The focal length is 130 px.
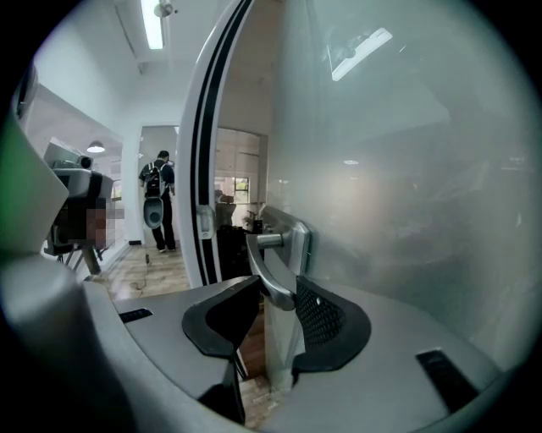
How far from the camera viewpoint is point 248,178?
2.769 metres

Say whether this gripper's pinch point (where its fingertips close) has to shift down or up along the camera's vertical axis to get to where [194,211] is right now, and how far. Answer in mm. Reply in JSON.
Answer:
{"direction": "up", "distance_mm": 60}

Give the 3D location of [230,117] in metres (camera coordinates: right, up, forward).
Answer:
(-0.857, 1.954, 2.115)

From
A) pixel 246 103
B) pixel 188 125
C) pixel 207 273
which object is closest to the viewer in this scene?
pixel 188 125

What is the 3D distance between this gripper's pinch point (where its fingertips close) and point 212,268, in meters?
0.208

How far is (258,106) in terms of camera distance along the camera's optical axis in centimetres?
227.9

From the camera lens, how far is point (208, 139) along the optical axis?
0.651 ft

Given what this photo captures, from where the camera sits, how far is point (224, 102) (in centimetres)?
198.3

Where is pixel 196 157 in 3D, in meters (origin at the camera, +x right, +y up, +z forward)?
(-0.140, 0.103, 0.198)

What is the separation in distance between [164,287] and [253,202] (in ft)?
7.680

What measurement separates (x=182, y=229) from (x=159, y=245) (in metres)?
2.907

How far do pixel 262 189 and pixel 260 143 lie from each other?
1.049 metres

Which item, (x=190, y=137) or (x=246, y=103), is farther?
(x=246, y=103)

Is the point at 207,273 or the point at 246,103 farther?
the point at 246,103

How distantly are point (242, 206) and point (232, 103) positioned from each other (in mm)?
2249

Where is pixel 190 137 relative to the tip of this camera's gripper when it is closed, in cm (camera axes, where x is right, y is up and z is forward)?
(-14.3, 19.2, 7.8)

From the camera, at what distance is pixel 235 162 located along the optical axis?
254.3cm

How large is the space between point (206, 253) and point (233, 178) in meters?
2.627

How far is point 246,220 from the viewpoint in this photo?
9.802 ft

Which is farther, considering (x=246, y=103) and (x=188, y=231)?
(x=246, y=103)

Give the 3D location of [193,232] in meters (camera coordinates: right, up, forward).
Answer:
(-0.157, -0.034, 0.225)

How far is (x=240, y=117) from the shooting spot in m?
2.200

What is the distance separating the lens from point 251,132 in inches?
94.08

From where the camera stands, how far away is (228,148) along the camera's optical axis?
7.803 feet

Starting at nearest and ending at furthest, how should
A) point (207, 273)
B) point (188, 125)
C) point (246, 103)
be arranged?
point (188, 125), point (207, 273), point (246, 103)

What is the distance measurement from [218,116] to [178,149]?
9.6 cm
